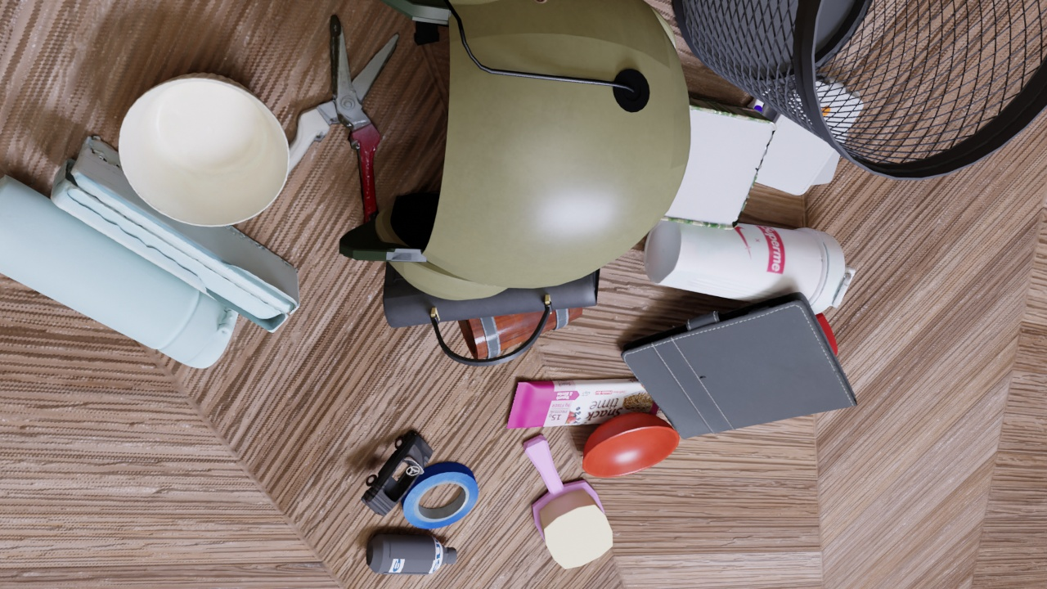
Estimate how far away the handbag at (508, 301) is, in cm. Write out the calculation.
Edges: (392, 207), (595, 304)
True size parallel to the image plane ≈ 18.1 cm
Apparent size = sqrt((595 - 392)^2 + (304 - 207)^2) = 225 px
Focal length ≈ 750 px
Depth = focal length * true size / apparent size = 750 * 18.1 / 225 = 60.3 cm
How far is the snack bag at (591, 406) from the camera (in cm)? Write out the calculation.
Edges: (510, 406), (652, 400)
True size parallel to the image plane ≈ 16.7 cm
Apparent size = sqrt((652 - 510)^2 + (406 - 400)^2) = 142 px
Depth = focal length * true size / apparent size = 750 * 16.7 / 142 = 88.2 cm
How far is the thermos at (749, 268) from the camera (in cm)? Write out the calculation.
Edges: (645, 242), (851, 277)
True size parallel to the image plane ≈ 22.0 cm
Apparent size = sqrt((851 - 645)^2 + (277 - 242)^2) = 209 px
Depth = focal length * true size / apparent size = 750 * 22.0 / 209 = 78.9 cm
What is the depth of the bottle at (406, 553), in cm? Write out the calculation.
Edges: (366, 552), (456, 555)
True size parallel to the image plane ≈ 11.1 cm
Apparent size = sqrt((456 - 366)^2 + (555 - 552)^2) = 90 px
Depth = focal length * true size / apparent size = 750 * 11.1 / 90 = 92.5 cm
